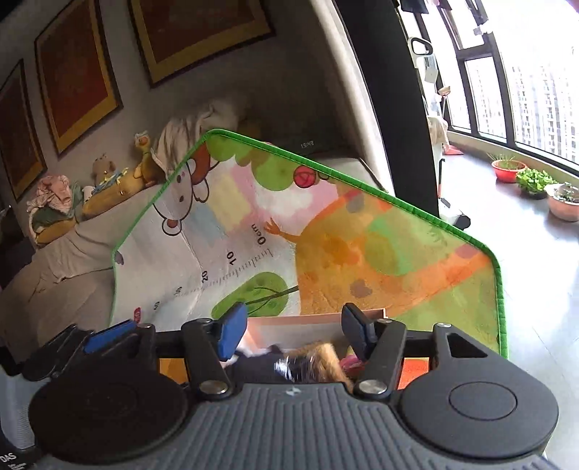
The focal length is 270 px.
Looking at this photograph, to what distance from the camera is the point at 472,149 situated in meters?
2.378

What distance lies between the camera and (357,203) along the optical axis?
1.433 ft

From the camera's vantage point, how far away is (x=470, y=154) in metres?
2.409

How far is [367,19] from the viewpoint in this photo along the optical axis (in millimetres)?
723

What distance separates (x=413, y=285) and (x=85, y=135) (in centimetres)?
183.2

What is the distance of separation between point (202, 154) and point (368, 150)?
0.437m

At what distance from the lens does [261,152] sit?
0.486 meters

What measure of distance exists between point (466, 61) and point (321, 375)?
10.445 feet

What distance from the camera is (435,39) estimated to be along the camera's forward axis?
216.2 cm

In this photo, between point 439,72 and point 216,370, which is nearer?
point 216,370

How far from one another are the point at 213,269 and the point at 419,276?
0.453 metres

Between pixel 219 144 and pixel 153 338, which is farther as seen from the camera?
pixel 219 144

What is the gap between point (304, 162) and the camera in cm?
46.0

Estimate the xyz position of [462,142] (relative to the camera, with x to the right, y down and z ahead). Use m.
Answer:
(1.990, -1.195, 2.561)

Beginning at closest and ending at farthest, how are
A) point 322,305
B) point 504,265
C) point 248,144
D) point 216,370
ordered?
point 216,370
point 322,305
point 248,144
point 504,265

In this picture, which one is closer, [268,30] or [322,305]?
[322,305]

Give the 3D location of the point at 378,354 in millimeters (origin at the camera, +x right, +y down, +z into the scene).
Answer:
(26, 33, 74)

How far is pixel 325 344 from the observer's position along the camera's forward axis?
0.915ft

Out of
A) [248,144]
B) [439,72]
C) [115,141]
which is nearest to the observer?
[248,144]

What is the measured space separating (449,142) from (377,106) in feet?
9.051

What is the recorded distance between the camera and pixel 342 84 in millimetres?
622

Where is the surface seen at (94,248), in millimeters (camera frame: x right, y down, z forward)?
(-1172, 21, 1281)

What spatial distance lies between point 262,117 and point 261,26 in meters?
0.478
